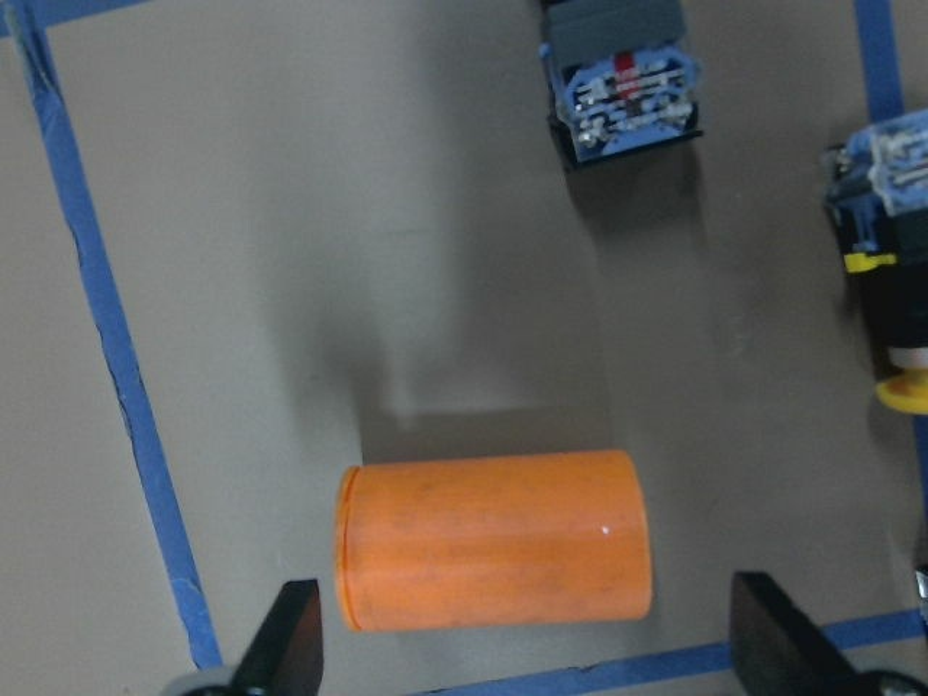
(1) Please estimate the real-world length of the plain orange cylinder @ (x=495, y=558), taking its longest visible dimension. (Unit: centimetres) A rough figure will do. Format: JSON
Solution: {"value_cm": 8}
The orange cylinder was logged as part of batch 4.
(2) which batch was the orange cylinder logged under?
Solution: Batch 4
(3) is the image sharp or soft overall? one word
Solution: Soft
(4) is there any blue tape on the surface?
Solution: Yes, there is.
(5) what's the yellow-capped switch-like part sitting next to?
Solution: It's next to the strip of blue tape on the right side.
(6) Can the hand, opened 6 cm, get around the plain orange cylinder @ (x=495, y=558)? Format: JSON
Solution: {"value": true}
